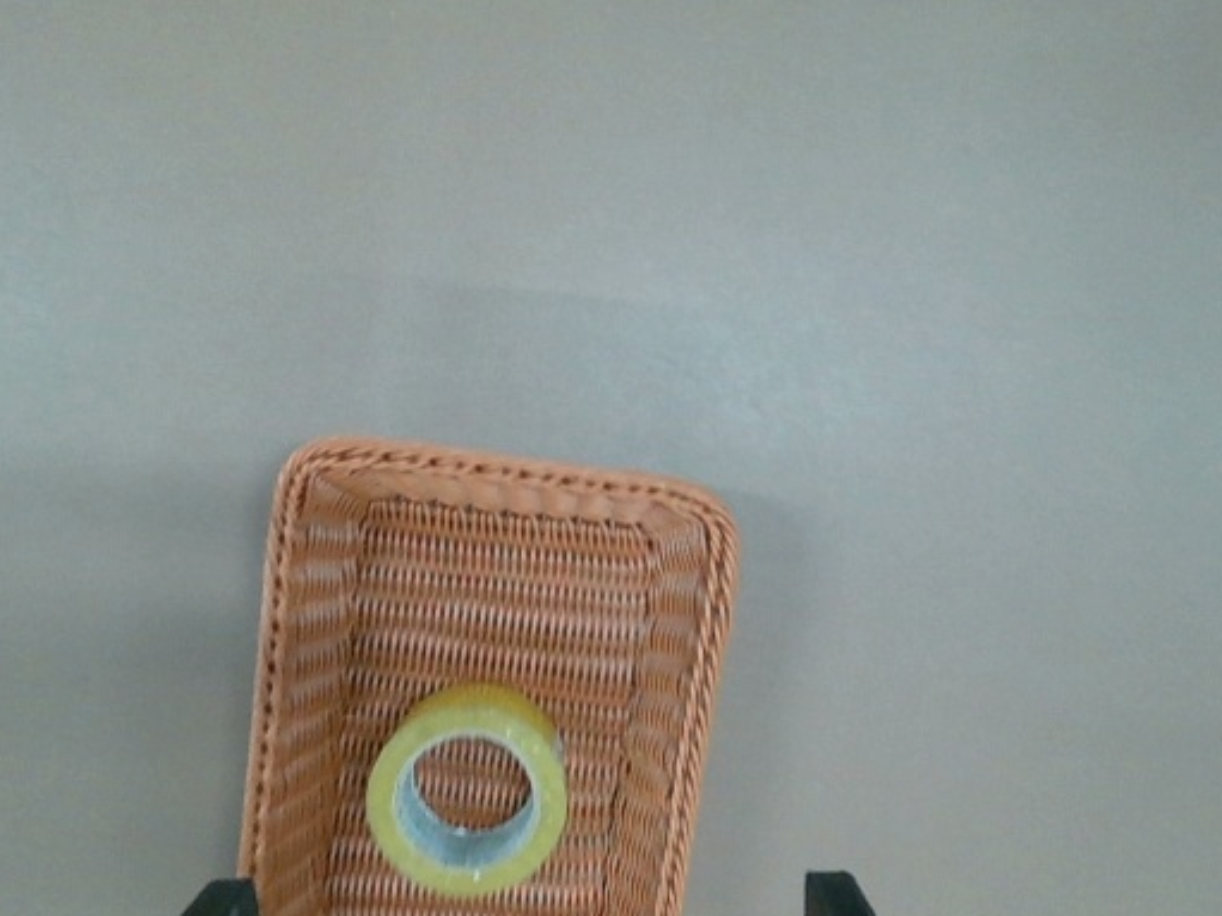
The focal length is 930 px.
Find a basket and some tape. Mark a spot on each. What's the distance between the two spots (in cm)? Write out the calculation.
Basket: at (426, 568), depth: about 53.6 cm
Tape: at (453, 859), depth: about 53.9 cm
Offset in the image plane: about 17.1 cm
Depth offset = 53.9 - 53.6 = 0.3 cm
Total distance = sqrt(offset in the image plane^2 + depth offset^2) = sqrt(17.1^2 + 0.3^2) = 17.1 cm
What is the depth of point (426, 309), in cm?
51.7
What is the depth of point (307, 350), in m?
0.518
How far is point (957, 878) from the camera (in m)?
0.571
